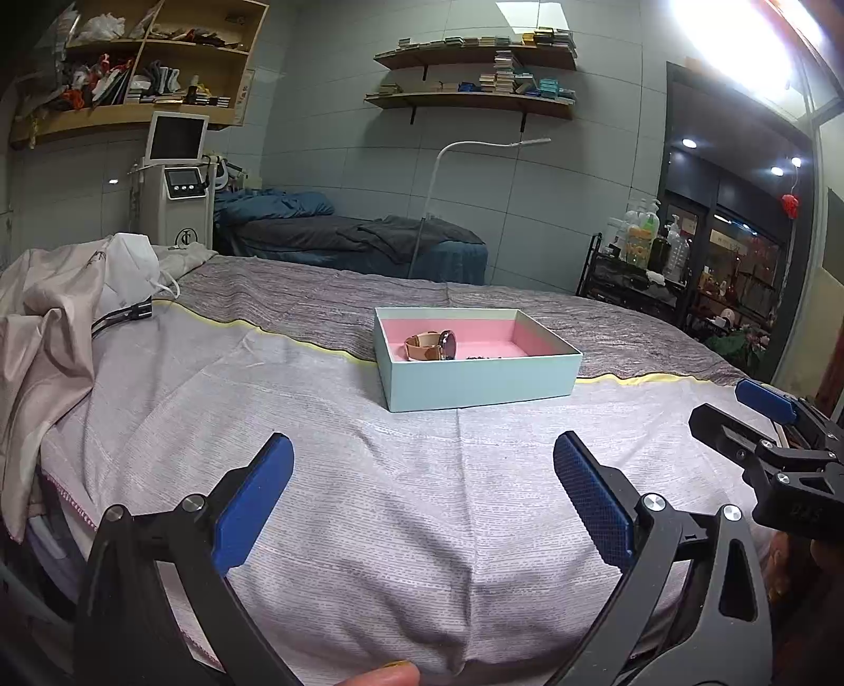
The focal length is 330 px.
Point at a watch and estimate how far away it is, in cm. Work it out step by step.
Position in the image: (438, 349)
Opposite edges: (405, 347), (456, 344)
Span in the image = sqrt((456 - 405)^2 + (347 - 344)^2) = 51 px
Physical span: about 5.7 cm
Depth = focal length * physical span / span in the image = 330 * 5.7 / 51 = 36.9 cm
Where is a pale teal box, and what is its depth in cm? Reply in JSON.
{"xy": [447, 384], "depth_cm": 27.7}
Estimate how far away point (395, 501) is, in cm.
17.5
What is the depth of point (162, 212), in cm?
101.3
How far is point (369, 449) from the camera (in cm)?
22.5
